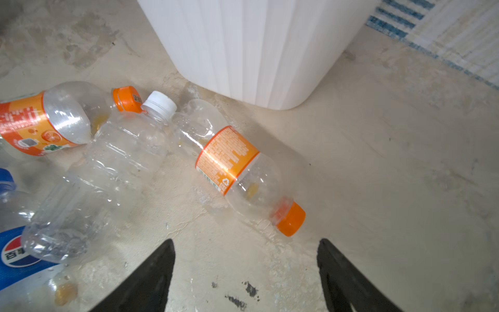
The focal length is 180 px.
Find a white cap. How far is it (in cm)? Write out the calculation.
Position in the image: (158, 101)
Endpoints: (156, 111), (166, 95)
Size in the image = sqrt((166 - 156)**2 + (111 - 95)**2) = 19 px
Real size ~ 2.0 cm
Depth = focal length * real size / size in the image = 180 * 2.0 / 19 = 18.9 cm
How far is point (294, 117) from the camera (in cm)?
23.7
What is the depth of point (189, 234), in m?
0.196
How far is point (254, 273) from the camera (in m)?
0.189
